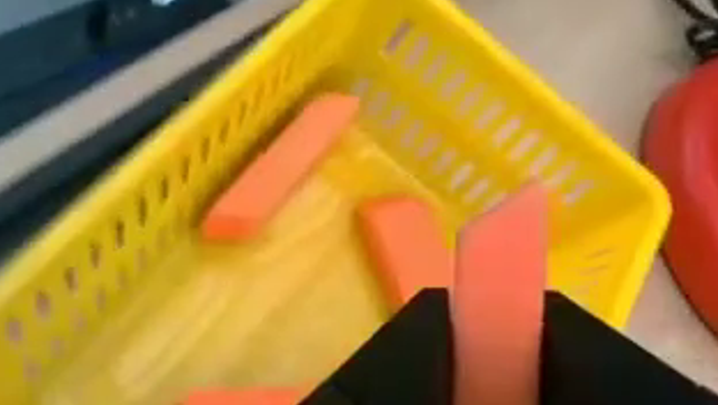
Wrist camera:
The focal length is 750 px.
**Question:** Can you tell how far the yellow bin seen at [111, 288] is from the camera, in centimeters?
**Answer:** I'd say 18.5 centimeters.

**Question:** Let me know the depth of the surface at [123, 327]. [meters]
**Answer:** Around 0.196 meters.

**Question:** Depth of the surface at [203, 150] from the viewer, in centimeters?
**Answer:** Roughly 18.3 centimeters from the viewpoint.

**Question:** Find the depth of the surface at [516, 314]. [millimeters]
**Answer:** About 91 millimeters.

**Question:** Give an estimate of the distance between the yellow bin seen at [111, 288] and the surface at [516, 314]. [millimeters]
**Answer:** Just about 123 millimeters.

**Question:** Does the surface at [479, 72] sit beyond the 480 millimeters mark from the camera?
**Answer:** No

